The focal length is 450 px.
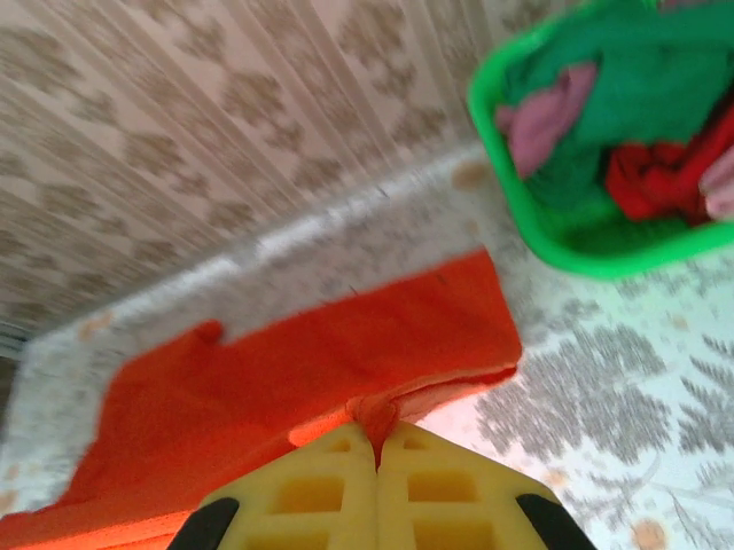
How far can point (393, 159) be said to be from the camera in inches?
22.60

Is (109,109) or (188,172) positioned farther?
(188,172)

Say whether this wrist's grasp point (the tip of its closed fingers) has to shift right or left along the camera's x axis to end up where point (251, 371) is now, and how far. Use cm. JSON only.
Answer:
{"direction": "left", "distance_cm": 13.3}

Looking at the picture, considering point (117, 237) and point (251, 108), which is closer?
point (251, 108)

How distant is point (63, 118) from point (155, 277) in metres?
0.288

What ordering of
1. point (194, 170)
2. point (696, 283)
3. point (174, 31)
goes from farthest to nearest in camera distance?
point (194, 170)
point (174, 31)
point (696, 283)

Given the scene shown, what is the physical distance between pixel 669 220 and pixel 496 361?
18.7 cm

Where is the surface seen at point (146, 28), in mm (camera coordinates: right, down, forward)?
(-200, -220, 395)

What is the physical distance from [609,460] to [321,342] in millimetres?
278

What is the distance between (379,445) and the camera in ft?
0.262

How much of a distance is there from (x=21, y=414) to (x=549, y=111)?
816 mm

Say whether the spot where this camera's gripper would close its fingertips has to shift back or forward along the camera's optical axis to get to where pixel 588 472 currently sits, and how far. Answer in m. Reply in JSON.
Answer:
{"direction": "forward", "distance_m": 0.246}

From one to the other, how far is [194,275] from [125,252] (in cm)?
11.5

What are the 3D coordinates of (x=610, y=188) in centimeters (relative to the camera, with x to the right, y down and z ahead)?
(19.9, -7.1, 36.8)

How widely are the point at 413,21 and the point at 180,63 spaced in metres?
0.227

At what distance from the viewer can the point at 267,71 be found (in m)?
0.448

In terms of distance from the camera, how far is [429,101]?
1.663ft

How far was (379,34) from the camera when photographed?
432 mm

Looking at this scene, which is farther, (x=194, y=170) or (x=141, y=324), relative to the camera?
(x=141, y=324)

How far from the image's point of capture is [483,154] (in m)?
0.509

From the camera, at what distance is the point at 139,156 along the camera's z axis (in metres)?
0.510

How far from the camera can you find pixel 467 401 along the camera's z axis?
40.0 cm

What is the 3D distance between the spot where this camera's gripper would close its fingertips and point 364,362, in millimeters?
343

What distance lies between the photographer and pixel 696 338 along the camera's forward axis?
346mm

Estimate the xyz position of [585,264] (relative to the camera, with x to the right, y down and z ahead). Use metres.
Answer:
(0.150, -0.007, 0.311)

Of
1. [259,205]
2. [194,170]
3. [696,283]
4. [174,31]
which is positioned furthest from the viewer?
[259,205]

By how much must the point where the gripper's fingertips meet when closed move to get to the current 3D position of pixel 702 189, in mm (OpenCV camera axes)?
(221, -92, 202)
